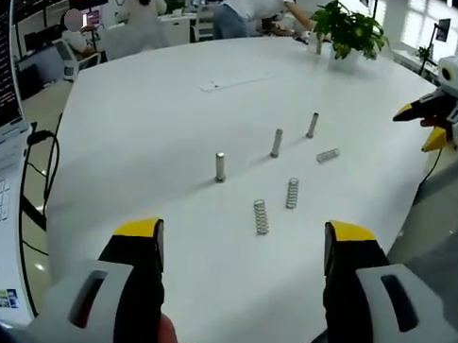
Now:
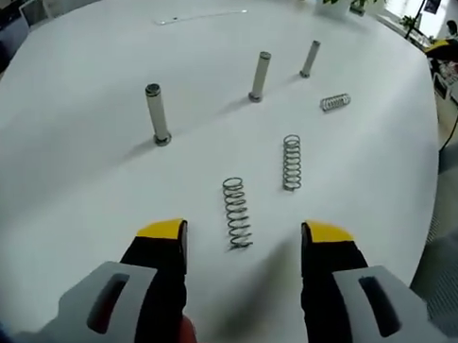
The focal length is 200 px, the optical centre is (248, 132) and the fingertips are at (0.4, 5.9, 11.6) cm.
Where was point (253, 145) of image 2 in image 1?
[271, 184]
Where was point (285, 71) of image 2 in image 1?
[297, 131]
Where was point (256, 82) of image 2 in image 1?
[274, 146]
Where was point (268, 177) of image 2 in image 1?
[278, 201]
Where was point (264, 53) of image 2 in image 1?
[279, 130]
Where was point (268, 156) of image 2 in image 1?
[278, 190]
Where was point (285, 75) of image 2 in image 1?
[296, 135]
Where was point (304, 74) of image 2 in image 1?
[309, 135]
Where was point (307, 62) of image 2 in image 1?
[310, 127]
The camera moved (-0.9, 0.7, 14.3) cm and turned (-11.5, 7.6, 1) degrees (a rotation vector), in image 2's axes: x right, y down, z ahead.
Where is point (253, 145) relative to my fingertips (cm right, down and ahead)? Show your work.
Same point in image 1: (271, 184)
Lens distortion: small
Corrected for the turn = (271, 184) rotated by (11.5, -7.6, -1) degrees = (245, 142)
Parallax in x = 245 − 253 = -8 px, too small to triangulate
Depth ≈ 18.5 cm
Right of the camera = (x − centre x) × depth ÷ focal length = (253 − 248) × 18.5 ÷ 200 = 0.5 cm
Down from the camera = (y − centre y) × depth ÷ focal length = (145 − 132) × 18.5 ÷ 200 = 1.2 cm
Offset = (right, down, depth) − fingertips = (0.5, 1.2, 18.5) − (0.4, 5.9, 11.6) = (0.1, -4.7, 6.9) cm
Would the fingertips close on that exact spot? no
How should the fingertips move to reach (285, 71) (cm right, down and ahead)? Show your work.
Same point in image 1: (297, 131)
Lens distortion: too large to triangulate
Depth ≈ 28.5 cm
Right of the camera ≈ 5.6 cm
Down from the camera ≈ -9.1 cm
Offset = (right, down, depth) − fingertips = (5.6, -9.1, 28.5) − (0.4, 5.9, 11.6) = (5.2, -15.0, 16.9) cm
Would the fingertips close on that exact spot? no
